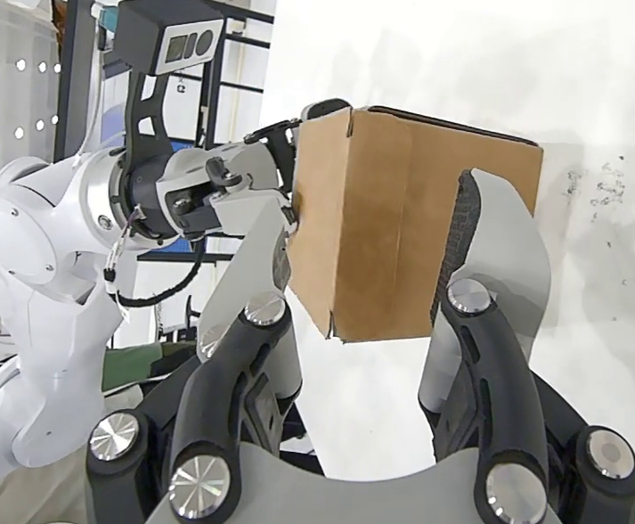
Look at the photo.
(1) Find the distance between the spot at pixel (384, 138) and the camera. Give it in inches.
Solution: 5.6 in
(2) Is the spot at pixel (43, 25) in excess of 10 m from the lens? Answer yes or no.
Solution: no
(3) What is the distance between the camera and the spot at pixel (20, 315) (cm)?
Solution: 39.8 cm
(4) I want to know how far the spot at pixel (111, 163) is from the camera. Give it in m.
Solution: 0.292 m
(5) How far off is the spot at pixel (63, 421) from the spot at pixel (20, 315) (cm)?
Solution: 15.8 cm
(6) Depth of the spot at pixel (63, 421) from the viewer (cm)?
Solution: 50.0 cm
